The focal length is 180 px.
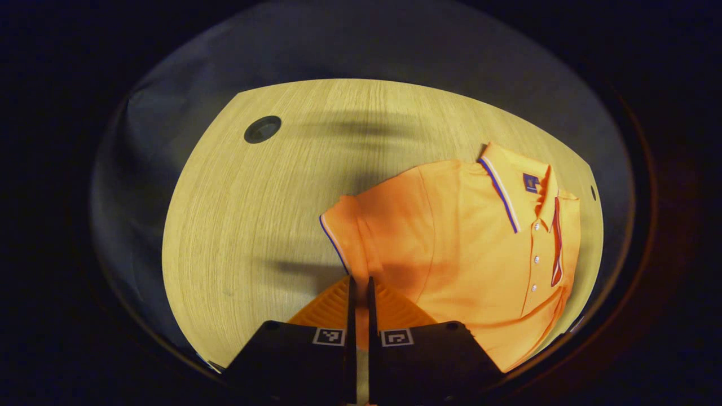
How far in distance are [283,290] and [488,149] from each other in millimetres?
305

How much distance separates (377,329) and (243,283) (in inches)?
5.79

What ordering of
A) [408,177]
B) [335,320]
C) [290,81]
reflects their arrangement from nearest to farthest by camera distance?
[335,320]
[408,177]
[290,81]

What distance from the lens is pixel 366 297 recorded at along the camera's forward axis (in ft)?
0.414

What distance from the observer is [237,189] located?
176mm

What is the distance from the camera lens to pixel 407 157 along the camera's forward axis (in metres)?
0.189

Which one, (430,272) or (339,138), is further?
(339,138)

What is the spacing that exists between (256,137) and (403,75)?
0.882ft

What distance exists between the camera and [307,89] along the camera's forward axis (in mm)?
236

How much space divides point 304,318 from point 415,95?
1.115ft

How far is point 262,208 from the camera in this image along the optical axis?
16.9cm

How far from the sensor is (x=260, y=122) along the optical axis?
0.690 ft

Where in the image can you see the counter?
(254, 214)

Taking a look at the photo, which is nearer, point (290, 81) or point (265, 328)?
point (265, 328)

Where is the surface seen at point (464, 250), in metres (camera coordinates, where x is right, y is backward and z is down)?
(0.102, -0.152, 0.048)

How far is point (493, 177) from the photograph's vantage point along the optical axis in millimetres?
174

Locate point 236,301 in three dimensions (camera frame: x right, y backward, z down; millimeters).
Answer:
(-134, -134, 116)

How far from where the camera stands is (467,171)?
0.589 ft
